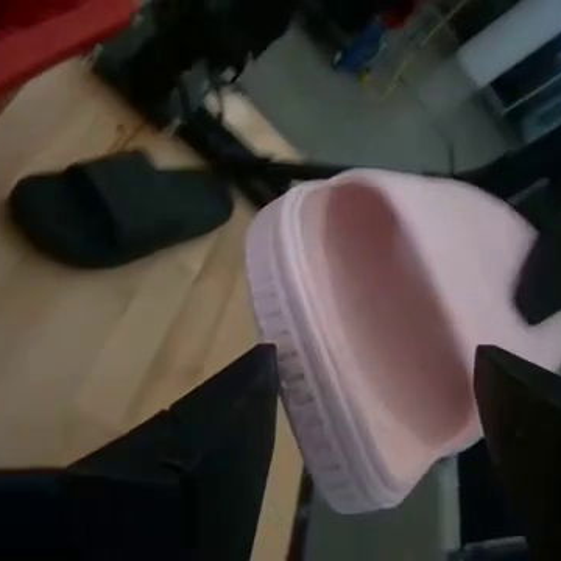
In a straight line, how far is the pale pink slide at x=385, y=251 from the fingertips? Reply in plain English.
Right now, the pale pink slide at x=385, y=251 is 4.2 centimetres from the gripper tips.
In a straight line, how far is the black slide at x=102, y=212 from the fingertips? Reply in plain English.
Right now, the black slide at x=102, y=212 is 41.8 centimetres from the gripper tips.
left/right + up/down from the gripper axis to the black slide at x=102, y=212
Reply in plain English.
Aligning the claw with the black slide at x=102, y=212 in the gripper's own frame takes 22.0 centimetres left and 3.8 centimetres down.
